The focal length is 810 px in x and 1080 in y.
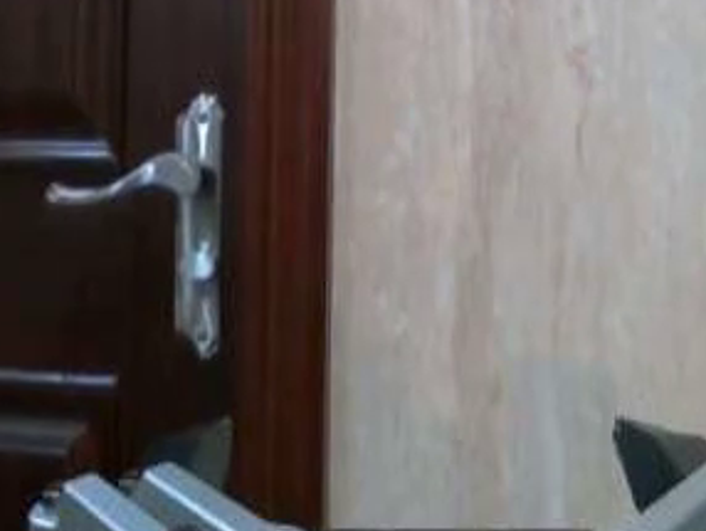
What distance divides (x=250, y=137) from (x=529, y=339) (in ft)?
0.651

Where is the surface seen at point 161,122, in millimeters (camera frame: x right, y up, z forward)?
(-149, 85, 627)

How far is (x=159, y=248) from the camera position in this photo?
0.629 meters

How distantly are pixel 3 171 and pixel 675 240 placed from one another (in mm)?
506

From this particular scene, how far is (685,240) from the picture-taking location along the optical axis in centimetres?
47.9

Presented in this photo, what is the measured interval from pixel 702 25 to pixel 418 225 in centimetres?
19.6

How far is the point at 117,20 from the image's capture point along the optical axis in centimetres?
63.1

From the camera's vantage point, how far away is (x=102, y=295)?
2.091 ft

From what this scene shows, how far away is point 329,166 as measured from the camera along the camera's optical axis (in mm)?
490

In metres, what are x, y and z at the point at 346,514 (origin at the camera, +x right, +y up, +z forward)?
(-0.003, -0.117, 0.518)

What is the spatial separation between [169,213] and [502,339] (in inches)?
10.82

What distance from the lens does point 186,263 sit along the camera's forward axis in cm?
61.2

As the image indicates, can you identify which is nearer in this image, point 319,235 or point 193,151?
point 319,235

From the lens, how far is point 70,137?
25.16 inches

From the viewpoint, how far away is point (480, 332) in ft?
1.640

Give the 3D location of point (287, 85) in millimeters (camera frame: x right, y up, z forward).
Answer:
(-40, 85, 493)

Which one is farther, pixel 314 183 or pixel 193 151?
pixel 193 151

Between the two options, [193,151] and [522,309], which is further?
[193,151]

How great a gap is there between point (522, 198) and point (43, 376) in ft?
1.292

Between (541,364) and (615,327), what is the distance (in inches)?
1.89

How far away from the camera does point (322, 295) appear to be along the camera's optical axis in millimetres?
490
